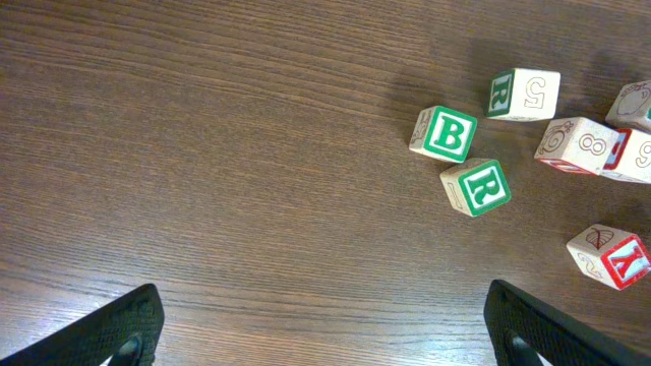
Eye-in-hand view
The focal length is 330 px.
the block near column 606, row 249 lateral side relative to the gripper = Right.
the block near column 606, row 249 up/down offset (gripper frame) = 6.9 centimeters down.
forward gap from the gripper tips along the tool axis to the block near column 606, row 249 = 11.5 centimeters.
